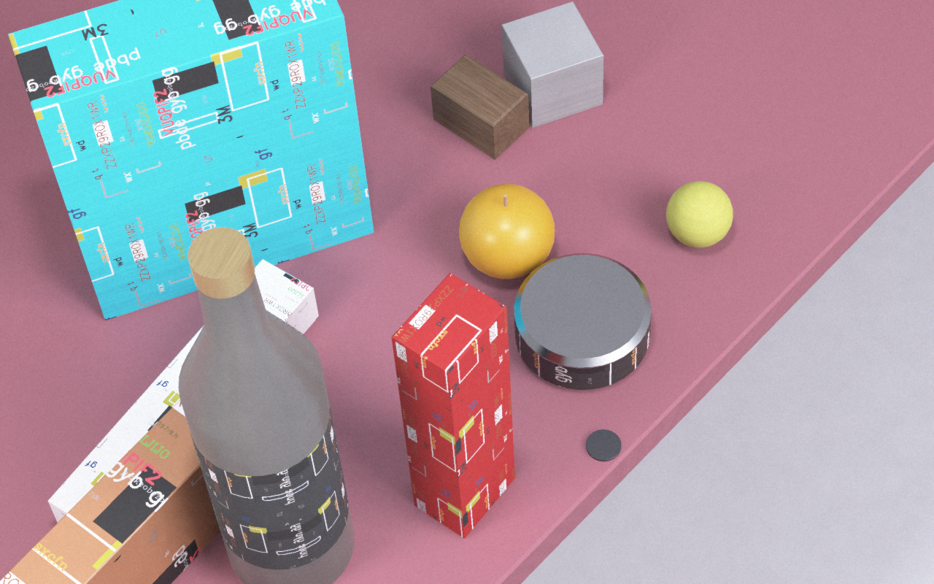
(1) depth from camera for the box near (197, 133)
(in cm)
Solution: 122
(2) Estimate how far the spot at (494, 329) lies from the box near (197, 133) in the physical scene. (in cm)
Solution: 24
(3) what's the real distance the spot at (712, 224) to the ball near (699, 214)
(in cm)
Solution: 1
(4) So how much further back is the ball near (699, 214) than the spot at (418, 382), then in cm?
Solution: 20
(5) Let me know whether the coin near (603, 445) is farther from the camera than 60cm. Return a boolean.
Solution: true
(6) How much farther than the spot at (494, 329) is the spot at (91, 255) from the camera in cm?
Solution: 17
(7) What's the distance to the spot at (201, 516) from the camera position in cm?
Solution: 121
